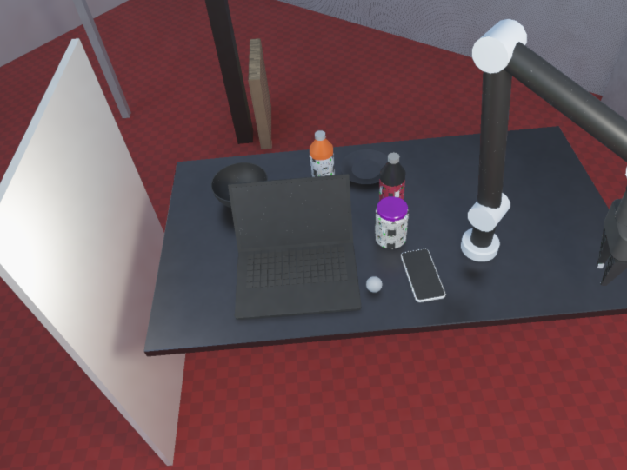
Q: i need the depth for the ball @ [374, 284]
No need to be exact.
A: 1.3 meters
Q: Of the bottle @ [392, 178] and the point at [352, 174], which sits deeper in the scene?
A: the point at [352, 174]
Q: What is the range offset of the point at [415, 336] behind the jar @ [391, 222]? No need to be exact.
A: 0.8 meters
